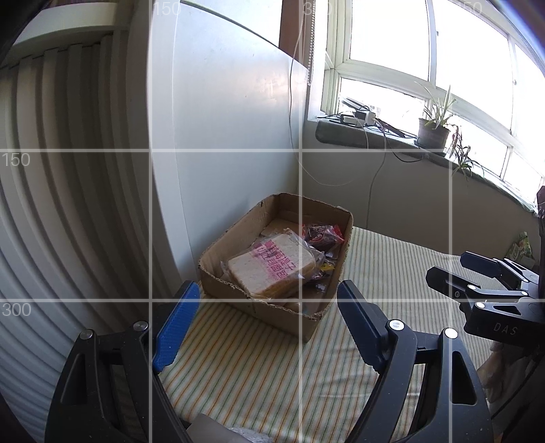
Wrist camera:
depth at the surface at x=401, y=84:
0.95 meters
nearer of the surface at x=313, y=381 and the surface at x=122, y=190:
the surface at x=313, y=381
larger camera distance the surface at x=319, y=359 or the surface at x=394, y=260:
the surface at x=394, y=260
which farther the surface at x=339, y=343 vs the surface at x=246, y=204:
the surface at x=246, y=204
